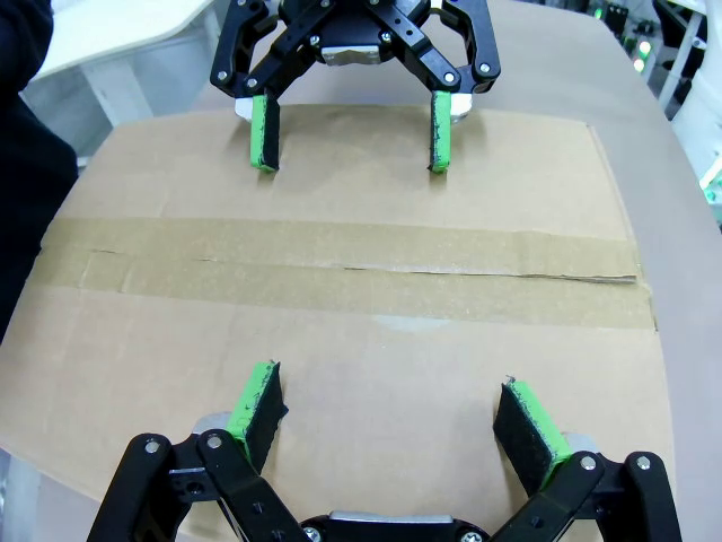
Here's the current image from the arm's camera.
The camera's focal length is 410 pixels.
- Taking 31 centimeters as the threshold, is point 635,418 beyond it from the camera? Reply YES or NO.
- NO.
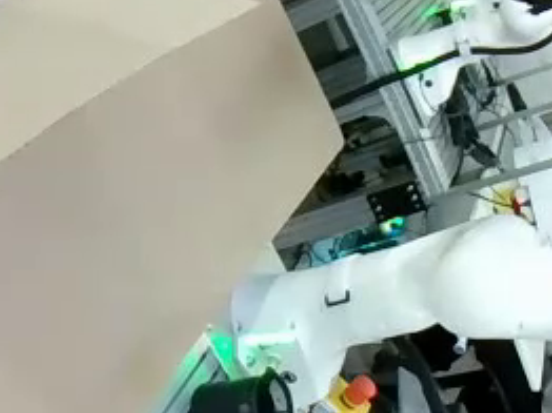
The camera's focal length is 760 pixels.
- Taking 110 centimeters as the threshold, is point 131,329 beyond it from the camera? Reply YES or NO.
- NO.
